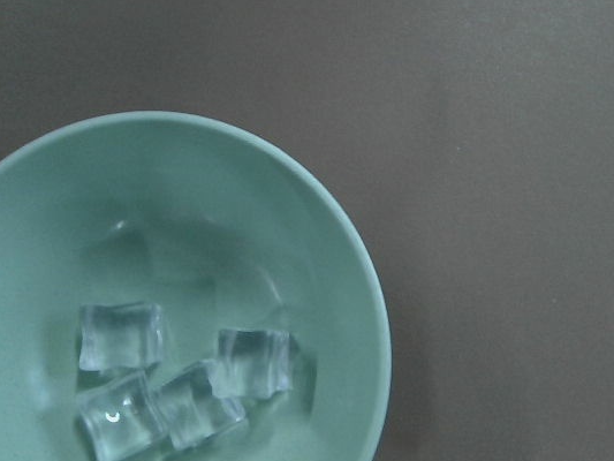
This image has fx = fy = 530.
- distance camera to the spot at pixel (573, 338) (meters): 0.20
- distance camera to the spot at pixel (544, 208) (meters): 0.20
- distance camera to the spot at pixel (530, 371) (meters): 0.20
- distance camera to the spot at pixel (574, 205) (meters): 0.20
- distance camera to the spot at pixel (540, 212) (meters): 0.20
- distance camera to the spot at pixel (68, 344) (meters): 0.20
